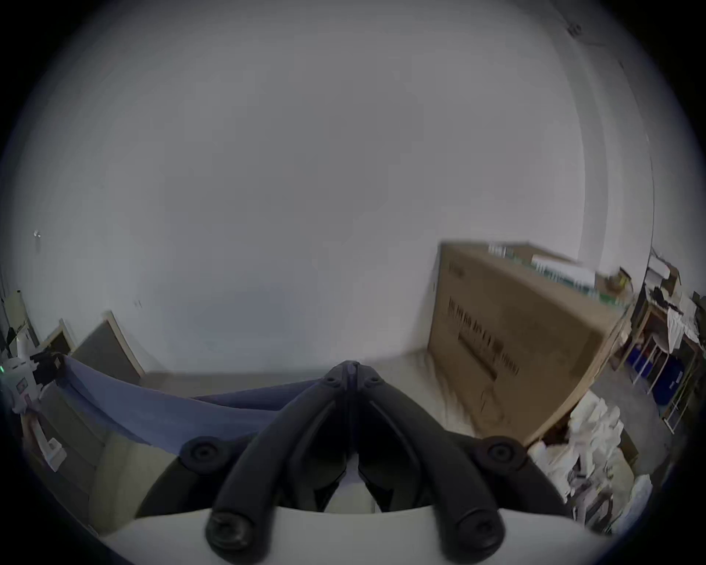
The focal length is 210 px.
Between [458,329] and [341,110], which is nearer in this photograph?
[341,110]

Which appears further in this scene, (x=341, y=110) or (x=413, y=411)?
(x=341, y=110)

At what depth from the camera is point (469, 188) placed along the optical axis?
631mm

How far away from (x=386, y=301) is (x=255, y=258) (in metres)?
0.475

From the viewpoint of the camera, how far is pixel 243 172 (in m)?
0.507

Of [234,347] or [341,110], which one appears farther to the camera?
[234,347]

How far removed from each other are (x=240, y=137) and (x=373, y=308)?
0.727 metres

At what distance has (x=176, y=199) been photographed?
0.485m

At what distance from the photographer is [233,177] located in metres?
0.506

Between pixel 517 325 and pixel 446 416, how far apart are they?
0.392 m

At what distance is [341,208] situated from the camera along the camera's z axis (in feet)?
1.971

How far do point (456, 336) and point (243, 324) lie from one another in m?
0.768

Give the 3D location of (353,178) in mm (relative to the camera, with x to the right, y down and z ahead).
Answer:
(2, -308, 571)

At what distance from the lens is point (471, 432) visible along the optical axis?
483 millimetres

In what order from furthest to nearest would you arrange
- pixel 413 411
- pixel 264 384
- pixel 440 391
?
pixel 264 384
pixel 440 391
pixel 413 411

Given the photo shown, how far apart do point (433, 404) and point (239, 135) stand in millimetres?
1070

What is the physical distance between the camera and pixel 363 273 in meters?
0.696

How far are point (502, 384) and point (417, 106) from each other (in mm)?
866

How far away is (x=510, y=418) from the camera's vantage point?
1.218 ft

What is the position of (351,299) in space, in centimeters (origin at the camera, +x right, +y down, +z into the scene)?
(-0.4, 5.8, 72.6)

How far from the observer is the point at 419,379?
73.5 centimetres

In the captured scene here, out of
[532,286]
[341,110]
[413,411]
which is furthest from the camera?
[341,110]

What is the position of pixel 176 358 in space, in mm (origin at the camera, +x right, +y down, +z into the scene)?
(-809, 346, 693)
